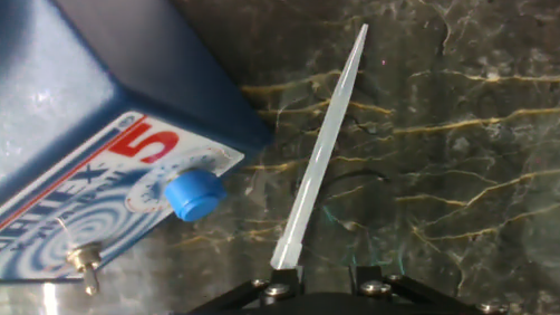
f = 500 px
the small blue knob how wide Approximately 2.4 centimetres.
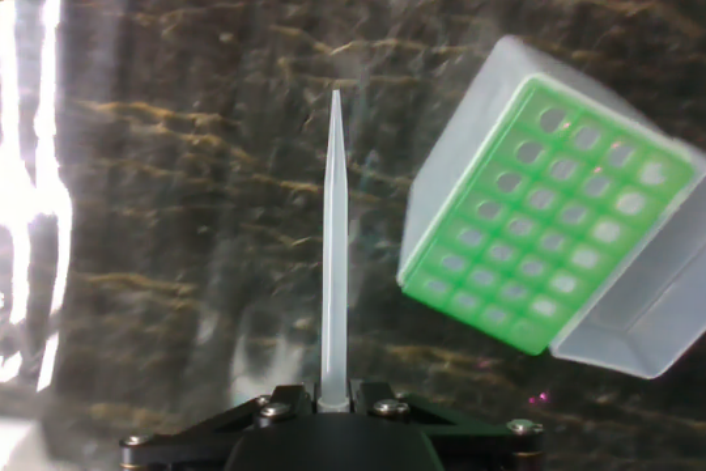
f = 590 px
the grid how wide Approximately 8.5 centimetres.
